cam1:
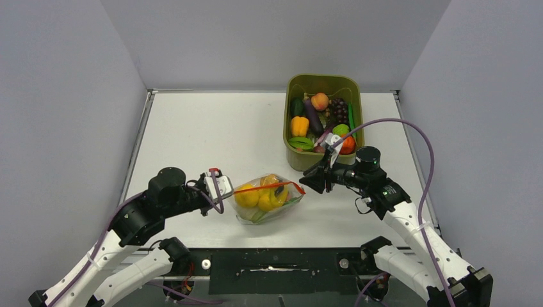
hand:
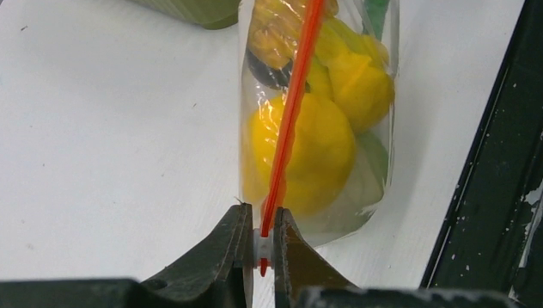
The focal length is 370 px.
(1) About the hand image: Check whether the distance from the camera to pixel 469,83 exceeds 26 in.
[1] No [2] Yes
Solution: 1
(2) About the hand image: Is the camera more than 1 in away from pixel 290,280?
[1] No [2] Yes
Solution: 2
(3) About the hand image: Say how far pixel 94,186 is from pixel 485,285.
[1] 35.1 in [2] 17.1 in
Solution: 2
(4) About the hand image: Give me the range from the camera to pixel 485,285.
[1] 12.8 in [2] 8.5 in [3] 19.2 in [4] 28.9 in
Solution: 1
